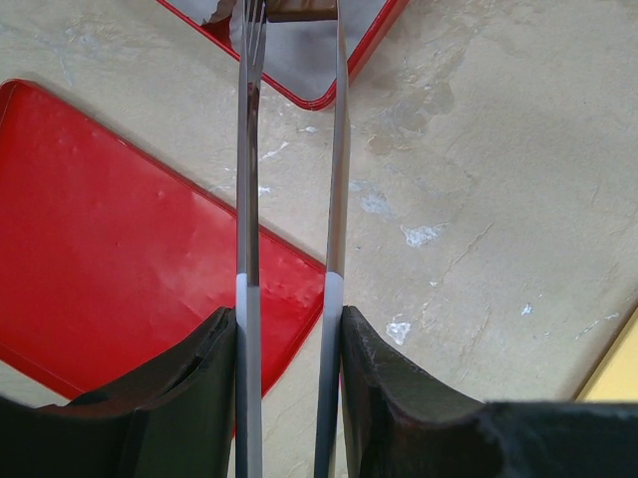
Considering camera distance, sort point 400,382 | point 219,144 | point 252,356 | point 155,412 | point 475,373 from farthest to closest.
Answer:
point 475,373 > point 219,144 > point 252,356 > point 400,382 > point 155,412

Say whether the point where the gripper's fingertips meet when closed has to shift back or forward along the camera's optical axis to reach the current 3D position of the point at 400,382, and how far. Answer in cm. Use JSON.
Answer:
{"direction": "back", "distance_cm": 6.6}

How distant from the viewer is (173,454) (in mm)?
69

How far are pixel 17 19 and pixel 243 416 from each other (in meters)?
0.29

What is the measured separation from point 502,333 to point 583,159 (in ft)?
0.39

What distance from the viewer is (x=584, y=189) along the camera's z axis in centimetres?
25.9

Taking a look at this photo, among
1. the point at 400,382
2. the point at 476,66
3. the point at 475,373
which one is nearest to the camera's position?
the point at 400,382

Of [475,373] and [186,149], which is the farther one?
[475,373]

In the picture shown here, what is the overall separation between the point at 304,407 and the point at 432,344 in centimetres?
10.6

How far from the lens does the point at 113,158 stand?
278 millimetres

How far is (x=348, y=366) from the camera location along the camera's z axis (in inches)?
4.28

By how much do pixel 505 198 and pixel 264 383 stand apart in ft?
0.68

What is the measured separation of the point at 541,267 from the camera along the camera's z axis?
0.27m

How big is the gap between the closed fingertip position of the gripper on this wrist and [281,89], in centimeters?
12.5

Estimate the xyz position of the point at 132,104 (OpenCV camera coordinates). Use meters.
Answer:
(-0.119, -0.086, 0.270)

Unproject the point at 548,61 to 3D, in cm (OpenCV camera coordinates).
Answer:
(12.9, -10.0, 24.2)

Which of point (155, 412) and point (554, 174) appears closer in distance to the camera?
point (155, 412)

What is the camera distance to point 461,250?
27.6cm

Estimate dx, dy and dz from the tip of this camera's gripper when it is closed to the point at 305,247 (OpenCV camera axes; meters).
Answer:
(0.001, -0.021, 0.137)

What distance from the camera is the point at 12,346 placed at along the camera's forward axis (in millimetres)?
326

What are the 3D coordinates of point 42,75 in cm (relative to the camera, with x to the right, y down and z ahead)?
(-17.7, -10.5, 27.0)

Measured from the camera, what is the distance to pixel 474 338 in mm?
291

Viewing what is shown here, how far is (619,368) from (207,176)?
0.30 meters

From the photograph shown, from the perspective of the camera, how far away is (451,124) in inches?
10.07

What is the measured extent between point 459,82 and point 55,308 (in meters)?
0.32

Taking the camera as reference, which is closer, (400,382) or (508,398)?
(400,382)

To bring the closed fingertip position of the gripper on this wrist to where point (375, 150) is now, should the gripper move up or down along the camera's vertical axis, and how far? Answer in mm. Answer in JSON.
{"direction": "up", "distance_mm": 80}
